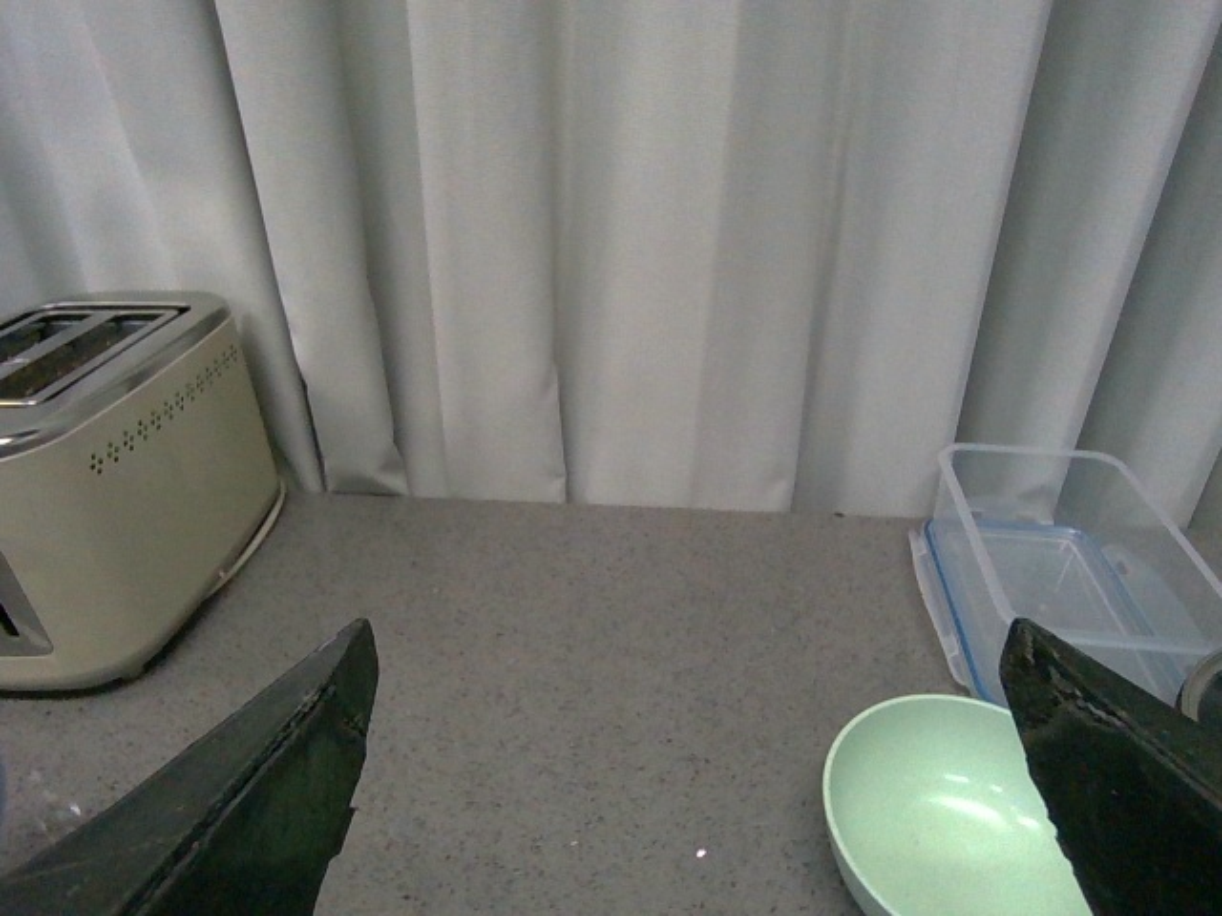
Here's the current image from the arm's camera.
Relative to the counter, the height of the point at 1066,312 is 17.6 cm.
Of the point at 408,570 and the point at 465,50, the point at 408,570 is lower.
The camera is 35.4 cm above the counter.
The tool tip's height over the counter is 28.5 cm.
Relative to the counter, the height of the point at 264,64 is 34.2 cm.
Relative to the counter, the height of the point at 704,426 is 8.1 cm.
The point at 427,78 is 33.3 cm above the counter.
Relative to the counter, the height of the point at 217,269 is 20.5 cm.
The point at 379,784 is 0.0 cm above the counter.
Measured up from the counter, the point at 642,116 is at 30.8 cm.
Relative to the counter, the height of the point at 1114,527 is 3.5 cm.
